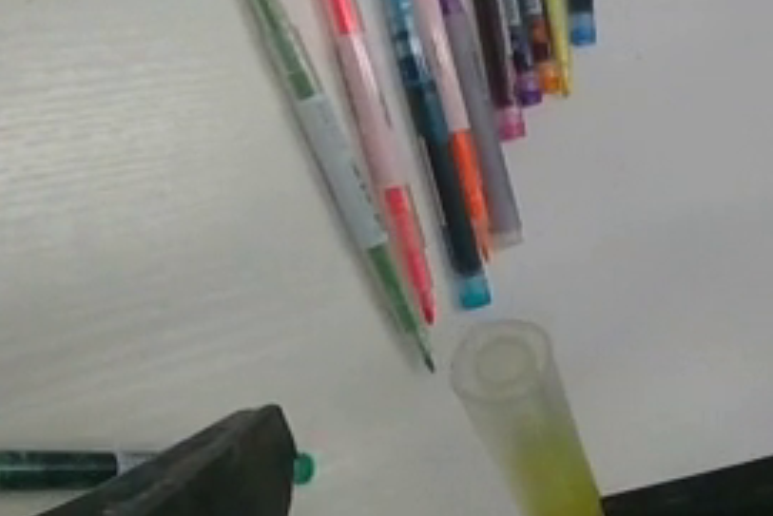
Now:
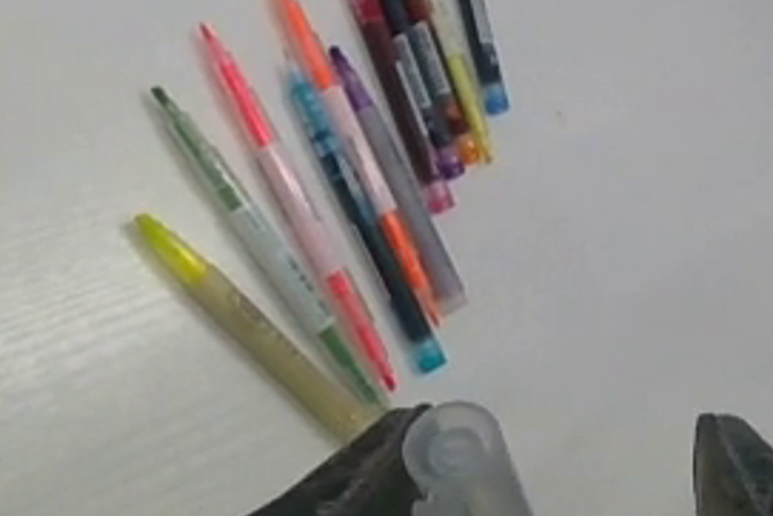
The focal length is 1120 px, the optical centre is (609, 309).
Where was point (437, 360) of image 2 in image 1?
[482, 298]
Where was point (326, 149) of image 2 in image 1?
[407, 51]
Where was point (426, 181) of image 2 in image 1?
[501, 104]
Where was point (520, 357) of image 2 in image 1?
[562, 309]
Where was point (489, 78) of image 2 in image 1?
[580, 6]
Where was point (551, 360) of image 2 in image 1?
[591, 317]
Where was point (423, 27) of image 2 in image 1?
out of view
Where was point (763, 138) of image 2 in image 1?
out of view
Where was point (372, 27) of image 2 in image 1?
out of view
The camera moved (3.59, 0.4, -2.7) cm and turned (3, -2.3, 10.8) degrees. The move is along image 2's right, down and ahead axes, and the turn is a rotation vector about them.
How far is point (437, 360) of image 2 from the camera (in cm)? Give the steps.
Match in image 1: (482, 298)
Lens distortion: small
Corrected for the turn = (482, 298) rotated by (-3, 2.3, -10.8) degrees = (533, 376)
Disparity in x = 533 - 437 = 96 px
Pixels from centre = 533 - 609 = -76 px
Depth = (focal length * move right - pixels from centre * move ahead) / disparity = (1120 * 3.59 - (-76) * (-2.7)) / 96 = (4020.8 - 205.2) / 96 = 3815.6 / 96 = 39.7 cm
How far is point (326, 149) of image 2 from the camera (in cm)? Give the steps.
Match in image 1: (407, 51)
Lens distortion: small
Corrected for the turn = (407, 51) rotated by (-3, 2.3, -10.8) degrees = (416, 151)
Disparity in x = 416 - 326 = 90 px
Pixels from centre = 416 - 609 = -193 px
Depth = (focal length * move right - pixels from centre * move ahead) / disparity = (1120 * 3.59 - (-193) * (-2.7)) / 90 = (4020.8 - 521.1) / 90 = 3499.7 / 90 = 38.9 cm
